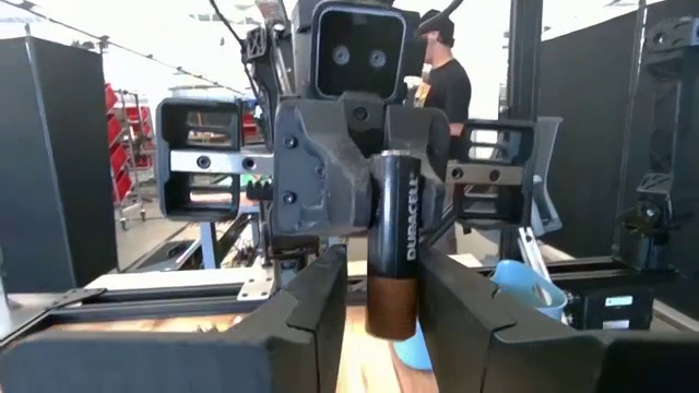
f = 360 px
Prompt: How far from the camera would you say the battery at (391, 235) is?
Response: 9 centimeters

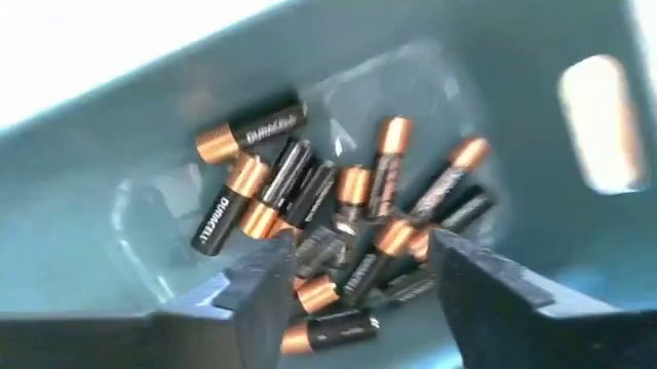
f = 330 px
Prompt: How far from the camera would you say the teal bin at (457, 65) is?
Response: 16 centimeters

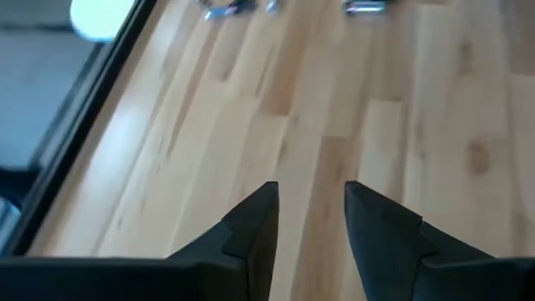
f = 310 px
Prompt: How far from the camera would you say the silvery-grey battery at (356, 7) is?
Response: 39 centimeters

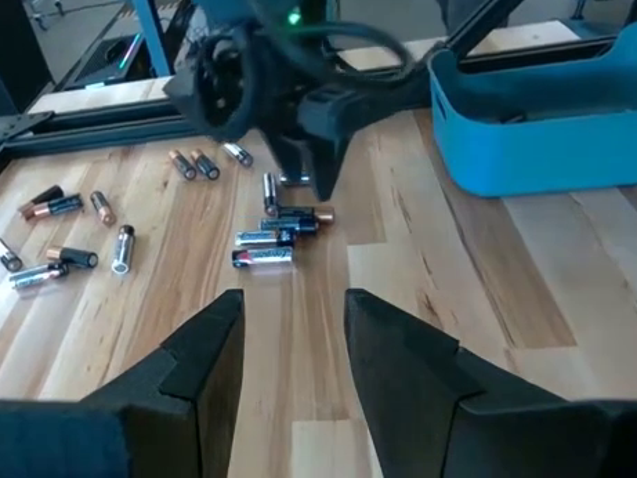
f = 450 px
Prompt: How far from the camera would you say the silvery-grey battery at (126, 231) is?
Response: 41 centimeters

